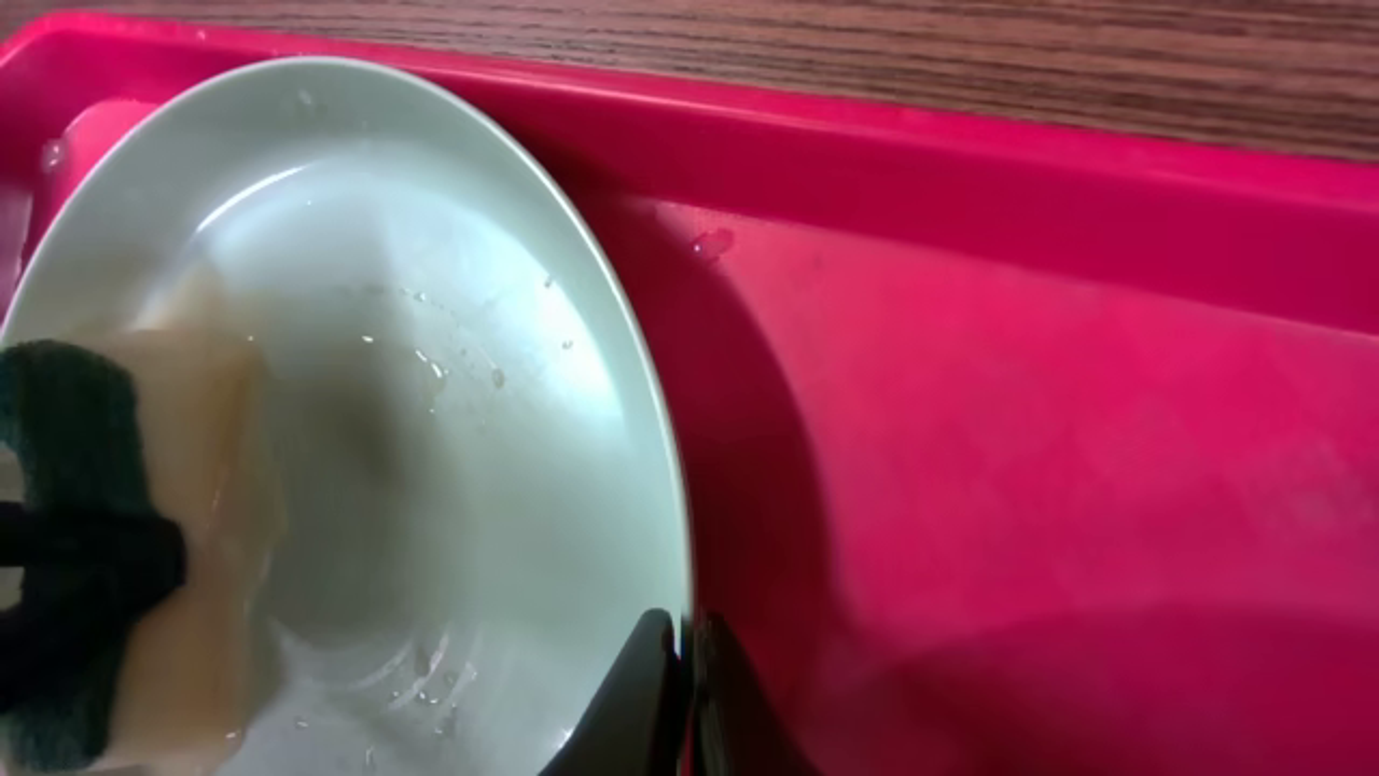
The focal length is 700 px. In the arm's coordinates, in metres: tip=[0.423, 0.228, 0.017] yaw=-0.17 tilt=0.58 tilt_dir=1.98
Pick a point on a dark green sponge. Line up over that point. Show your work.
Dark green sponge: at (70, 402)
Going straight down, the gripper lands at: (728, 602)
Error right in the picture ≈ -0.124 m
Error up in the picture ≈ 0.033 m
Picture right, in the arm's axes = (cos(yaw), sin(yaw)) = (cos(-0.17), sin(-0.17)) = (0.986, -0.169)
Picture up, in the arm's axes = (-sin(yaw), cos(yaw)) = (0.169, 0.986)
Move = error right * picture right + error up * picture up = -0.124 * (0.986, -0.169) + 0.033 * (0.169, 0.986) = (-0.117, 0.053) m
Target = tip + move = (0.423, 0.228) + (-0.117, 0.053) = (0.306, 0.281) m
Length of the move = sqrt((-0.117)^2 + 0.053^2) = 0.128 m
Already lined up (within 0.02 m)? 0.128 >= 0.02, so no
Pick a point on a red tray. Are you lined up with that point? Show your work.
Red tray: at (1013, 330)
Going straight down, the gripper lands at: (728, 602)
Error right in the picture ≈ 0.044 m
Error up in the picture ≈ 0.043 m
Picture right, in the arm's axes = (cos(yaw), sin(yaw)) = (cos(-0.17), sin(-0.17)) = (0.986, -0.169)
Picture up, in the arm's axes = (-sin(yaw), cos(yaw)) = (0.169, 0.986)
Move = error right * picture right + error up * picture up = 0.044 * (0.986, -0.169) + 0.043 * (0.169, 0.986) = (0.051, 0.035) m
Target = tip + move = (0.423, 0.228) + (0.051, 0.035) = (0.474, 0.263) m
Length of the move = sqrt(0.051^2 + 0.035^2) = 0.062 m
Lined up (within 0.02 m)? 0.062 >= 0.02, so no
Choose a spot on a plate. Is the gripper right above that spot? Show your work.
Plate: at (317, 212)
Going straight down, the gripper lands at: (728, 602)
Error right in the picture ≈ -0.087 m
Error up in the picture ≈ 0.073 m
Picture right, in the arm's axes = (cos(yaw), sin(yaw)) = (cos(-0.17), sin(-0.17)) = (0.986, -0.169)
Picture up, in the arm's axes = (-sin(yaw), cos(yaw)) = (0.169, 0.986)
Move = error right * picture right + error up * picture up = -0.087 * (0.986, -0.169) + 0.073 * (0.169, 0.986) = (-0.073, 0.087) m
Target = tip + move = (0.423, 0.228) + (-0.073, 0.087) = (0.350, 0.315) m
Length of the move = sqrt((-0.073)^2 + 0.087^2) = 0.114 m
Lined up (within 0.02 m)? 0.114 >= 0.02, so no
